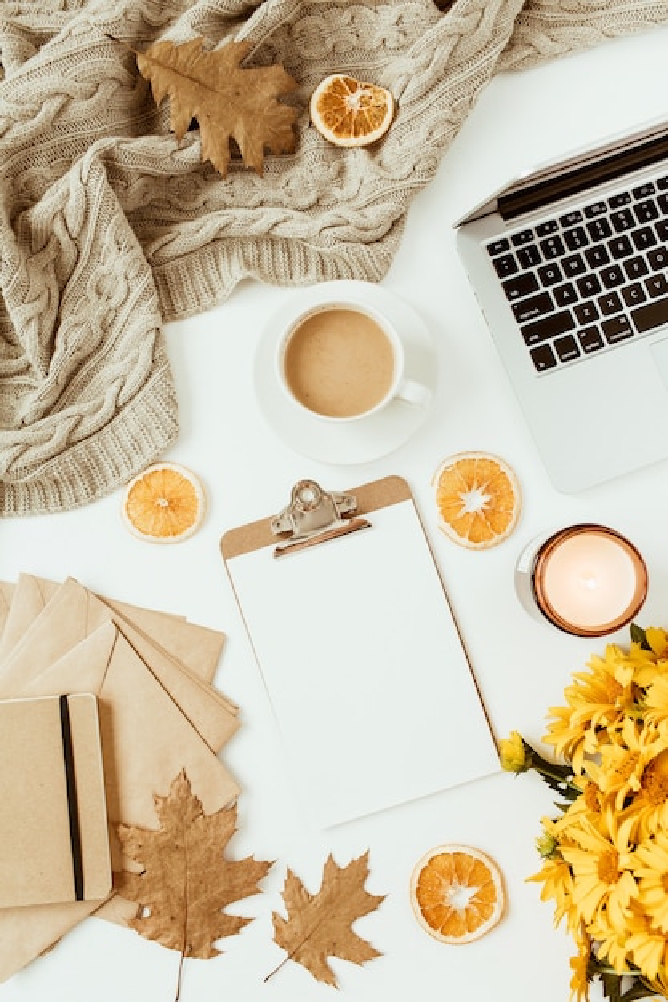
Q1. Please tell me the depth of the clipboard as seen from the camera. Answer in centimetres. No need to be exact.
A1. Looks like 100cm.

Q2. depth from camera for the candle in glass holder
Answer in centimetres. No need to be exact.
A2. Looks like 96cm.

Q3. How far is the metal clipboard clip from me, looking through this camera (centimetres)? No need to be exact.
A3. About 101cm from the camera.

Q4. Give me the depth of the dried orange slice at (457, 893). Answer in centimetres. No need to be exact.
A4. 99cm from the camera.

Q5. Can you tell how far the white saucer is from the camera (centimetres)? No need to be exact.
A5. I'd say 101cm.

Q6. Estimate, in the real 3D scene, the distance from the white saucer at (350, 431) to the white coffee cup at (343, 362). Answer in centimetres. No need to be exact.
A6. They're about 5cm apart.

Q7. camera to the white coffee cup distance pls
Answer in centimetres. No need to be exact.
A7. Roughly 100cm.

